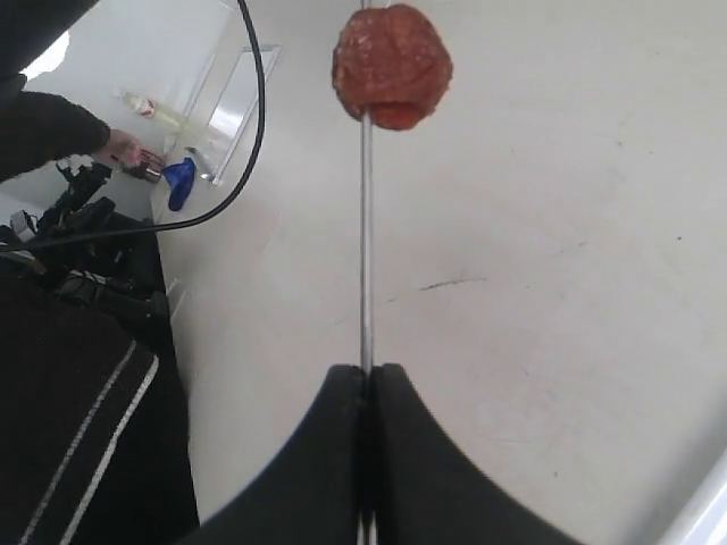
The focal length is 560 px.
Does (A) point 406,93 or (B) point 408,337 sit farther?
(B) point 408,337

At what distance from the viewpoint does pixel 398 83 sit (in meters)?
0.116

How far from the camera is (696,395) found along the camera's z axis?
23.2 cm

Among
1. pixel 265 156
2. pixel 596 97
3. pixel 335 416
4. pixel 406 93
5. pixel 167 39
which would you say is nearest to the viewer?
pixel 335 416

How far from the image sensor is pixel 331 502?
6.9cm

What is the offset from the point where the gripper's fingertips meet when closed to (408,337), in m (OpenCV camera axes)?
(0.032, 0.030, 0.287)

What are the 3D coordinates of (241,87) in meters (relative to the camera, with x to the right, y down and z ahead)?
(-0.301, -0.406, 1.406)

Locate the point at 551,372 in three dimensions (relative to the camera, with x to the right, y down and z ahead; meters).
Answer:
(0.099, 0.064, 0.294)

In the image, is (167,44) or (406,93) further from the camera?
(167,44)

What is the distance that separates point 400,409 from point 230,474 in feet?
1.749

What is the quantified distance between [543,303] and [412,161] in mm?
222

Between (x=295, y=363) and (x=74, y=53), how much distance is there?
2008 mm

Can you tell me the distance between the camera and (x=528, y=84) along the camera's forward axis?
1.325 feet

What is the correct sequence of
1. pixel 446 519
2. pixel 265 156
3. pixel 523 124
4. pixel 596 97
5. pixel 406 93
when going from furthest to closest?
pixel 265 156 → pixel 523 124 → pixel 596 97 → pixel 406 93 → pixel 446 519

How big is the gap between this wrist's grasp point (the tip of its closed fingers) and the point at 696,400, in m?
0.178

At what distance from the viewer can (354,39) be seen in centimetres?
11.8

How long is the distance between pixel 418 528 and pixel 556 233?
11.38 inches

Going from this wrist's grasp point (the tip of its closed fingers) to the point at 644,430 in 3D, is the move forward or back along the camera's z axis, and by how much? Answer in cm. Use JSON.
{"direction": "forward", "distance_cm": 12.4}

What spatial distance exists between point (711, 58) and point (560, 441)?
0.679ft

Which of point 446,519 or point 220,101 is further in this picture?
point 220,101

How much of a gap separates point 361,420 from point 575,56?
34.4 centimetres

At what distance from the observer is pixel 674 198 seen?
0.274m

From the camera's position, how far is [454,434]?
0.334 m

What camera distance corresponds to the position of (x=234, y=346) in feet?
2.288

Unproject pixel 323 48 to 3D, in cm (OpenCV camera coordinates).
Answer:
(-6.0, -31.4, 87.3)

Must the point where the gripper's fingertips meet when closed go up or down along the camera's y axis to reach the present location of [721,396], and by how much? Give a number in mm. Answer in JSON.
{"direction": "down", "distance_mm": 25}

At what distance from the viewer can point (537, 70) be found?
0.401 meters
